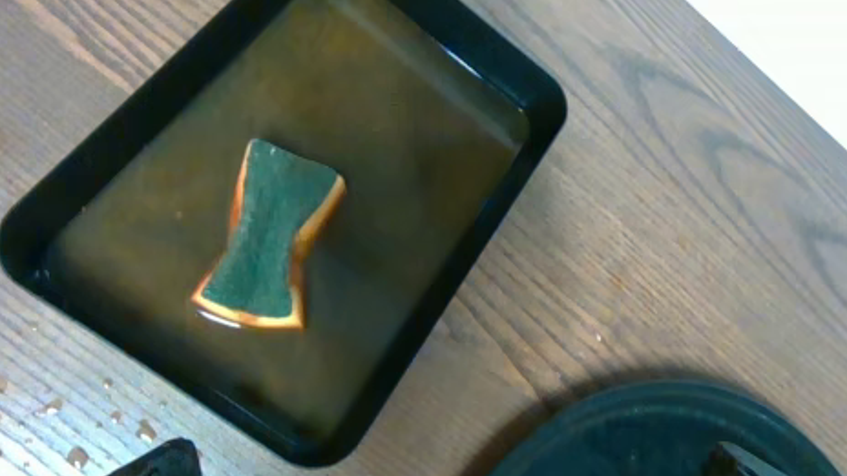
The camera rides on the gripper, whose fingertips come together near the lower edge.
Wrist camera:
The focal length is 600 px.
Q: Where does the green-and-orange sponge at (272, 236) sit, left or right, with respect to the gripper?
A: left
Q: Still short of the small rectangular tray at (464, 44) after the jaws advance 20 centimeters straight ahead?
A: yes
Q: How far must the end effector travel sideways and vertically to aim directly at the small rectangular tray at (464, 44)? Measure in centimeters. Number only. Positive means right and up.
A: (0.9, 3.1)
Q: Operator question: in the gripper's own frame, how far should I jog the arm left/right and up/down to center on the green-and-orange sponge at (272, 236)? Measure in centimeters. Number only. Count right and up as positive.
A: (-9.0, -4.8)
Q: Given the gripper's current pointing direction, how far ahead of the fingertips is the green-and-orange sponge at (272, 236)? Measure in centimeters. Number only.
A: 20.6
